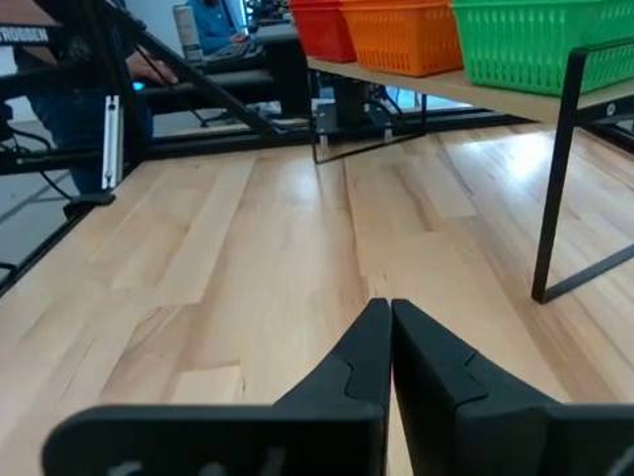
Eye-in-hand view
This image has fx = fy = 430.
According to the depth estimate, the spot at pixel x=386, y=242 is 41.4 cm from the camera.
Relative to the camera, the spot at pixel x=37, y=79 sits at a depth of 68.1 cm.
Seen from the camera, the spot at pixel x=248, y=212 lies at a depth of 51.4 cm.
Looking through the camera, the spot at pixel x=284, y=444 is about 3.5 cm away.
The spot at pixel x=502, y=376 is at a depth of 6.3 cm.
